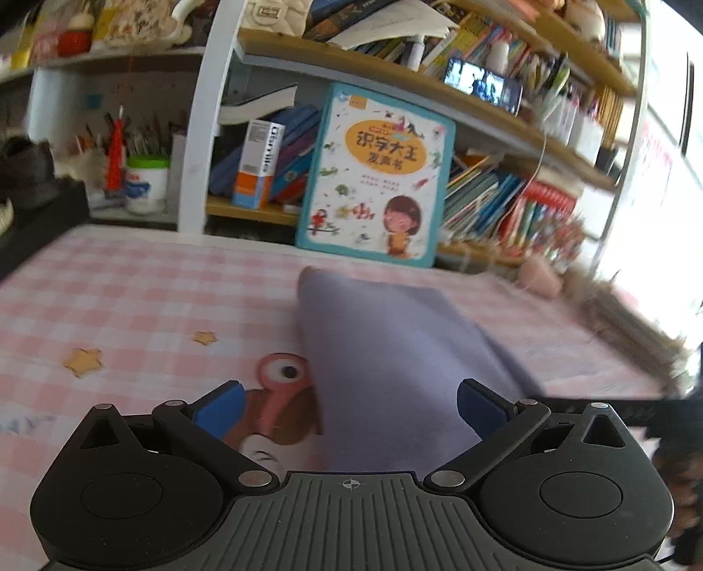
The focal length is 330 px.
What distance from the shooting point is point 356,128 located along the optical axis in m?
0.474

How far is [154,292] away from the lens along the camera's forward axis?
0.973ft

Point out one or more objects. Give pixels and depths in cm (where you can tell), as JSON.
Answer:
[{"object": "folded lavender garment", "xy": [387, 352]}, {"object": "pink checked tablecloth", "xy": [132, 299], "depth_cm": 27.5}, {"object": "bookshelf", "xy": [396, 75], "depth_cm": 43.7}]

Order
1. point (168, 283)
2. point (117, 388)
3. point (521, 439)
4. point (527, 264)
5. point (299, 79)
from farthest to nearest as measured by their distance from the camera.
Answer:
point (527, 264) > point (299, 79) > point (168, 283) > point (117, 388) > point (521, 439)

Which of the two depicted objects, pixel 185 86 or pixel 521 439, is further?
pixel 185 86

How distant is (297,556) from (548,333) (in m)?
0.522

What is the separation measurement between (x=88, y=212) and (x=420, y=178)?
0.587 m

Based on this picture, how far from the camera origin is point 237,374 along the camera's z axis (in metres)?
0.235

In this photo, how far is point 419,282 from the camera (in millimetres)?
495

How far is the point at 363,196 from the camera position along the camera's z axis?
50.7 cm

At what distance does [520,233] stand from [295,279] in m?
0.562

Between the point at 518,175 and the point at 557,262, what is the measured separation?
0.789 ft

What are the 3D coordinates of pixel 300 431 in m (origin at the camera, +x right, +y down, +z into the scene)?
(-0.034, 0.084, 0.205)

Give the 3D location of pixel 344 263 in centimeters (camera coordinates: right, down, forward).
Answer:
(-1.1, -6.0, 48.7)

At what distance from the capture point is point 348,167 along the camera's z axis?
48.8 cm

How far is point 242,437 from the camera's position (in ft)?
0.612

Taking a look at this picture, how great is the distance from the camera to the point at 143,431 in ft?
0.254

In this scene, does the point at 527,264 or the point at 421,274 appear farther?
the point at 527,264
